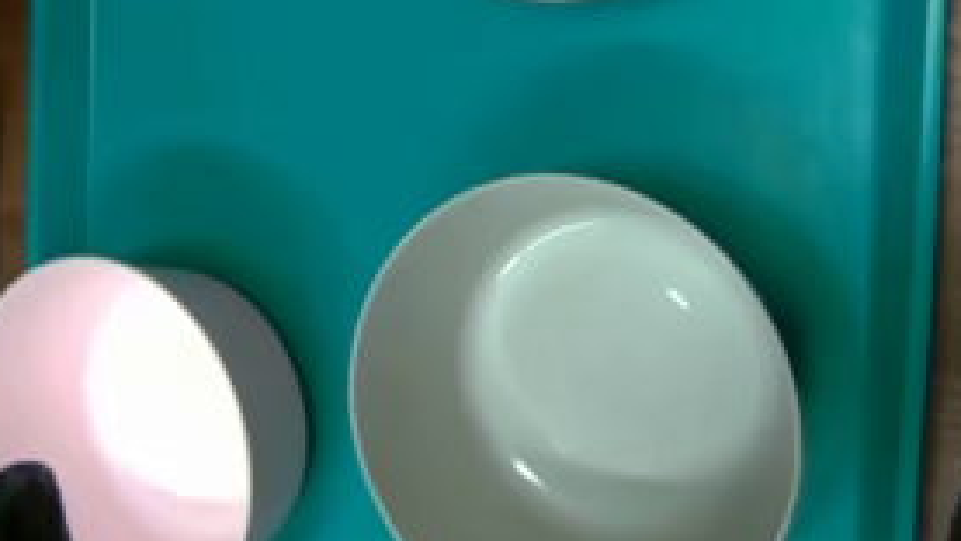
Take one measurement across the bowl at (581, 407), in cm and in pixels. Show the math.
Physical size ≈ 11.9 cm
Edges: (352, 416), (799, 416)
Size in pixels = 799 - 352 = 447 px
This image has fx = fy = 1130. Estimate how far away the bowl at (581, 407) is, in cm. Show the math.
Depth = focal length * physical size / size in pixels = 1130 * 11.9 / 447 = 30.1 cm
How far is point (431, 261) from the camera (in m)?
0.313
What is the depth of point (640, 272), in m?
0.310
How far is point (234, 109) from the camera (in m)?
0.380
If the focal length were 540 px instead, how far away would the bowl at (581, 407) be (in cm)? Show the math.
Depth = focal length * physical size / size in pixels = 540 * 11.9 / 447 = 14.4 cm
